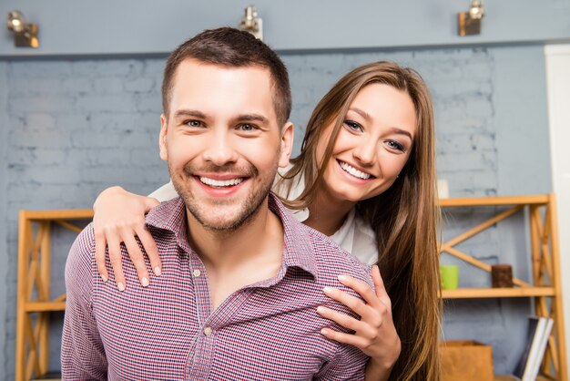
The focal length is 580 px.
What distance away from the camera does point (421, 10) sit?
2.99 m

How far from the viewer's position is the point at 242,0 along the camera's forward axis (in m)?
3.04

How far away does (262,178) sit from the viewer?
1.15 metres

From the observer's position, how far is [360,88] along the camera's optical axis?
1.72 m

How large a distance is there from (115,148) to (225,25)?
86cm

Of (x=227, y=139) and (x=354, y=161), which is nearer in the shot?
(x=227, y=139)

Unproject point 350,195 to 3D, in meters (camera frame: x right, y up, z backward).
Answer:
(0.19, -0.01, -1.68)

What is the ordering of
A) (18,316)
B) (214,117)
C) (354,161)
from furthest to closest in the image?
(18,316) > (354,161) > (214,117)

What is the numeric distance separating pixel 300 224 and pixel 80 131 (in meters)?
2.09

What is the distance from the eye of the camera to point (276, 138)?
118cm

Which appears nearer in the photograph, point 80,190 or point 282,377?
point 282,377

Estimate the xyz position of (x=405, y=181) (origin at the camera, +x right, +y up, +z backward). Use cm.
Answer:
(38, 3, -183)

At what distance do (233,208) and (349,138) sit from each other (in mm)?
646

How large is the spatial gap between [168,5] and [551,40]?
1979 mm

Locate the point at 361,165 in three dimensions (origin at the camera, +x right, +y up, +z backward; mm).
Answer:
(219, 71, -1663)

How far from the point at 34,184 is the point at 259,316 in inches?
90.5

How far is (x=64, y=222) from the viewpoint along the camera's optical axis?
116 inches

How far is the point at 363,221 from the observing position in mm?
1936

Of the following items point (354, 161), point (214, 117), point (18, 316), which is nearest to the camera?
point (214, 117)

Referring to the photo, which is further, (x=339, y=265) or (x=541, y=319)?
(x=541, y=319)

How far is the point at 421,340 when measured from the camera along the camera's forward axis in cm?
159

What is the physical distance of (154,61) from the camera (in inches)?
121

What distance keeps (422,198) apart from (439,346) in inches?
16.7
